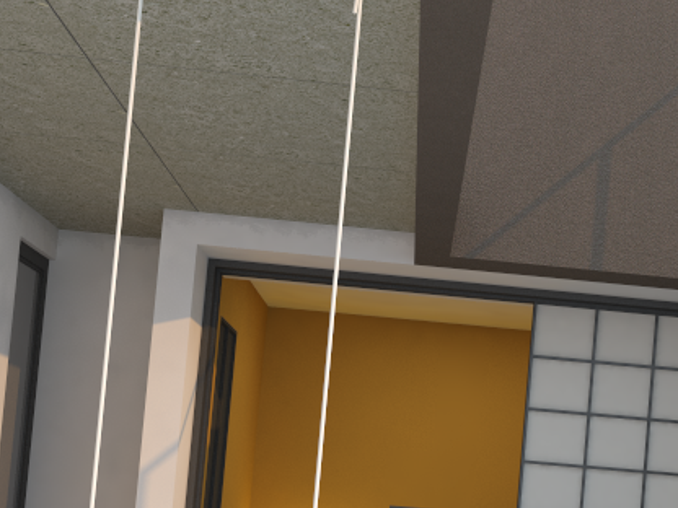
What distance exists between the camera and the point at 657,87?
21.1ft

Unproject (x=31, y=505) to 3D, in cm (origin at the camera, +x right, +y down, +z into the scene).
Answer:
(-153, 126, 735)

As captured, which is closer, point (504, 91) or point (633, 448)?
point (504, 91)

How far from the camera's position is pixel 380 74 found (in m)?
4.31

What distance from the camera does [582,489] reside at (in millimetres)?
6873

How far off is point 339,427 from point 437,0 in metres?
6.68

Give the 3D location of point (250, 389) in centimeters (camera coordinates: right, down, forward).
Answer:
(-56, 86, 915)

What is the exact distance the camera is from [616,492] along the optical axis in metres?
6.88

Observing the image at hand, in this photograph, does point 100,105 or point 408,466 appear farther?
point 408,466

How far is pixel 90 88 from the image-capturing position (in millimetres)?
4849

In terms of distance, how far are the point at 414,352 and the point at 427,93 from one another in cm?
592

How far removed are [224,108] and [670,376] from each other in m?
3.07

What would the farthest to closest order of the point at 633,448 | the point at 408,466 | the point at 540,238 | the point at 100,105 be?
the point at 408,466
the point at 633,448
the point at 540,238
the point at 100,105

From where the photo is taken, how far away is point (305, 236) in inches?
263

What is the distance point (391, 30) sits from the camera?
391cm

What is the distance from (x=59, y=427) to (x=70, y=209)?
45.7 inches

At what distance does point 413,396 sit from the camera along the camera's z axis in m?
9.70

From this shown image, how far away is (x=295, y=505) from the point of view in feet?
31.5

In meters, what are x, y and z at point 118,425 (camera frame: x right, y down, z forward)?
(-1.11, 0.87, 7.40)

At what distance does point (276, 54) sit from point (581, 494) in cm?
342

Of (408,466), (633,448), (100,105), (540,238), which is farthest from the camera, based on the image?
(408,466)

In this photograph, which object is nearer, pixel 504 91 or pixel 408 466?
pixel 504 91

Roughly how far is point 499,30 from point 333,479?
4072mm
